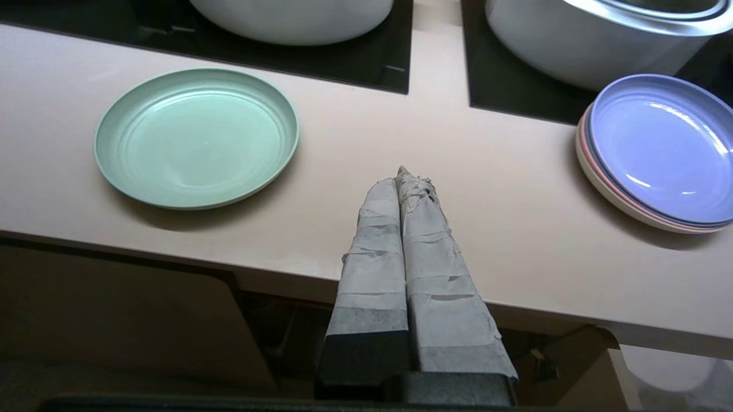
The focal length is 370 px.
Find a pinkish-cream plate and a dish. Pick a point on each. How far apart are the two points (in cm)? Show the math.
Pinkish-cream plate: at (595, 177), depth ≈ 40.1 cm
Dish: at (197, 138), depth ≈ 39.1 cm
Difference across the image ≈ 43.3 cm
Depth difference = 40.1 - 39.1 = 1.0 cm
Total distance = sqrt(difference across the image^2 + depth difference^2) = sqrt(43.3^2 + 1.0^2) = 43.3 cm
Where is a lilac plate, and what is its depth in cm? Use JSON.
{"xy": [658, 149], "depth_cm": 42.9}
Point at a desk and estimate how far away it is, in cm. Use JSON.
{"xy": [458, 189], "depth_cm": 40.2}
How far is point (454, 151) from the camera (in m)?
0.432
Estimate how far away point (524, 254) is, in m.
0.369
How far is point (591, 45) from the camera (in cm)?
46.3
